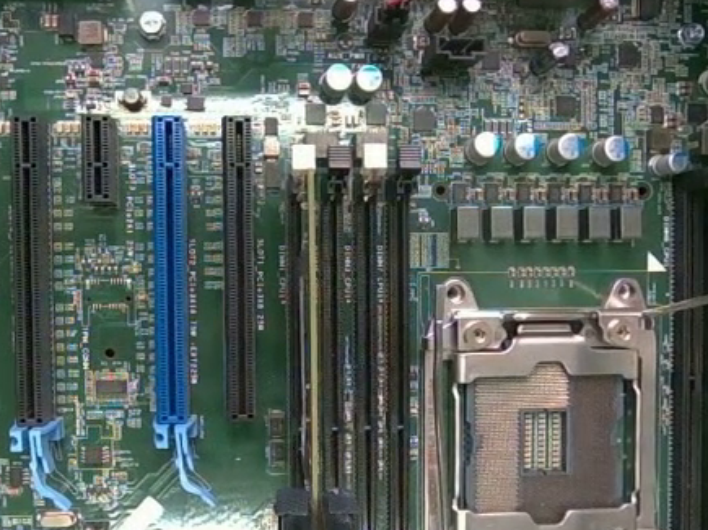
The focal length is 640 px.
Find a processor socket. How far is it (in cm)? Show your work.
Pixel: (541, 405)
Endpoints: (422, 435), (654, 437)
Apparent size = √((654 - 422)² + (437 - 435)²) = 232 px
Actual size ≈ 7.6 cm
Depth = focal length × actual size / apparent size = 640 × 7.6 / 232 = 21.0 cm
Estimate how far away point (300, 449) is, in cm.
19.8
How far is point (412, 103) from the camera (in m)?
0.198
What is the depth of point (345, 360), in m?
0.197
